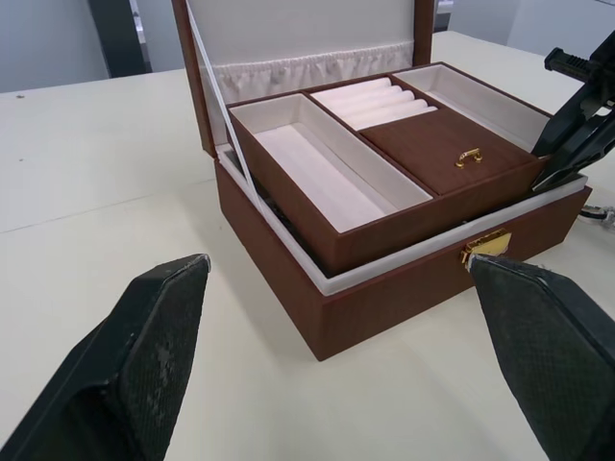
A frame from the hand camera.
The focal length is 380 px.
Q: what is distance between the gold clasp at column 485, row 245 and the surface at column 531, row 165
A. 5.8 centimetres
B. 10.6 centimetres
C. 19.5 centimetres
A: A
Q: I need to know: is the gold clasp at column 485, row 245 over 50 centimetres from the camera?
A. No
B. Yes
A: A
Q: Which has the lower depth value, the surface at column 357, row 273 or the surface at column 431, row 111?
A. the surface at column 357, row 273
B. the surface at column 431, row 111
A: A
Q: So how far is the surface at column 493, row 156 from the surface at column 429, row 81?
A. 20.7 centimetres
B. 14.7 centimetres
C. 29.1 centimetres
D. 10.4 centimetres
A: B
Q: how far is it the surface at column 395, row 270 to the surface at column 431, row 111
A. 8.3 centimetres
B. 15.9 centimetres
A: B
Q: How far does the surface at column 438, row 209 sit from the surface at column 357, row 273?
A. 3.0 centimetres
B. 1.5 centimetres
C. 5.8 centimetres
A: C
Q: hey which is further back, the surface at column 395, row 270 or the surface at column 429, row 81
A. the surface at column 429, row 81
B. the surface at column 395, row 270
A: A
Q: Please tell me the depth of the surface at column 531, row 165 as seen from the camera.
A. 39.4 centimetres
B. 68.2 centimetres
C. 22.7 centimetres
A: C
